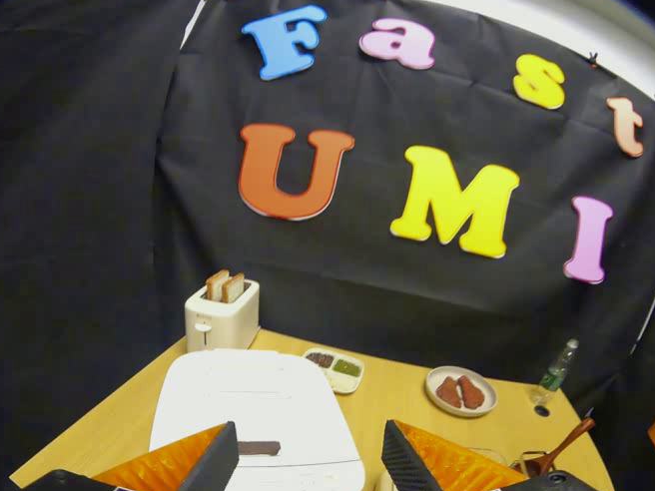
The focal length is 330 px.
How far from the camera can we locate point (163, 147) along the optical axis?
83.5 cm

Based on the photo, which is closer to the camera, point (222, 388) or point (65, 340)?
point (222, 388)

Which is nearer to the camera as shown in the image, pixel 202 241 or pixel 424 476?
pixel 424 476

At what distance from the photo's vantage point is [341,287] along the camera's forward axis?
870mm

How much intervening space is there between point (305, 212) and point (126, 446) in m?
0.741

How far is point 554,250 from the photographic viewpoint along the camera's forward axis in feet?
2.459

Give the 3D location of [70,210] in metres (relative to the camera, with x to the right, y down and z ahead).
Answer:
(-0.632, -0.132, 0.601)

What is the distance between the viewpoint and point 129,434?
35.5cm

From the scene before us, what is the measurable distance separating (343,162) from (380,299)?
439 millimetres

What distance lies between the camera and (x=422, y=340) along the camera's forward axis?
86.2 centimetres

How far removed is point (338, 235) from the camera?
85.7cm

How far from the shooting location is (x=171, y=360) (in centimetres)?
60.0

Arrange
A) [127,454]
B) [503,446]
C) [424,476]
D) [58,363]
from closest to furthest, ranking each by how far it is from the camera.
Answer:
1. [424,476]
2. [127,454]
3. [503,446]
4. [58,363]

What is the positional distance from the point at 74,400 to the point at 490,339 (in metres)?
1.277

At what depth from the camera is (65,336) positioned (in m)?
0.607

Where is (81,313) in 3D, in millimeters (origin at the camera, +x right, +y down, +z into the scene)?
(-670, 180, 658)

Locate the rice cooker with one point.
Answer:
[258, 438]

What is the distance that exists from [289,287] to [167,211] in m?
0.457
